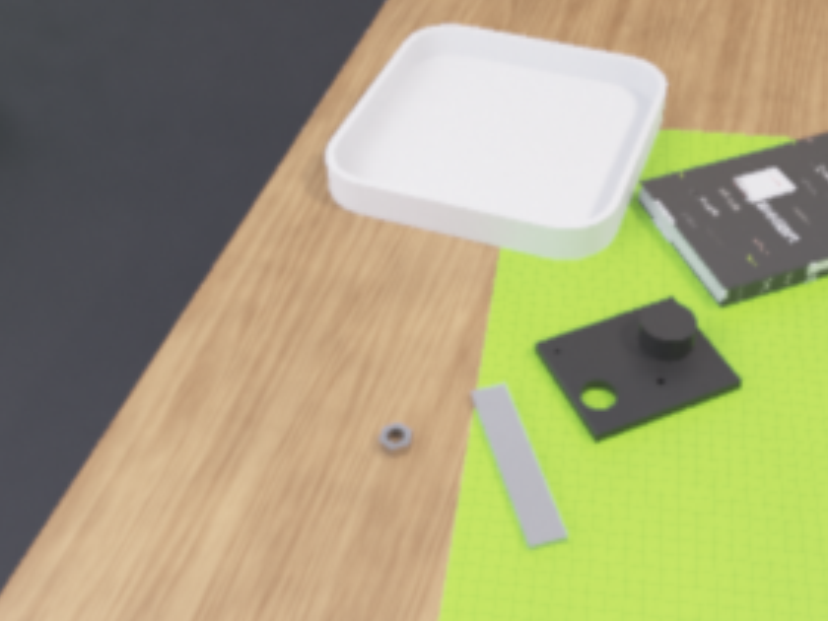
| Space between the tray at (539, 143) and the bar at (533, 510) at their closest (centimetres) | 13.5 |
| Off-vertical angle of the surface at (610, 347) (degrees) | 90 |
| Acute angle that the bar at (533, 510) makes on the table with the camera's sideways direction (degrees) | 76 |
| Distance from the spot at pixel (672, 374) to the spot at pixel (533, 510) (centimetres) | 14.3 |
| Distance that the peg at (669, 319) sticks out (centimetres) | 2.1 |
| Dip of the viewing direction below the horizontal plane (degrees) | 45 |
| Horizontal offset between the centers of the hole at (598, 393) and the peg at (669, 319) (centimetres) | 6.9 |
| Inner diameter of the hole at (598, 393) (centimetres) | 2.4 |
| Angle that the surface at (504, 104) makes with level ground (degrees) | 0 |
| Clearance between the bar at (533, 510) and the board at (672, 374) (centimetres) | 3.3 |
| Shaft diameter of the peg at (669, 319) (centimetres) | 3.9 |
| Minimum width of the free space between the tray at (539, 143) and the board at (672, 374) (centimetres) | 7.1 |
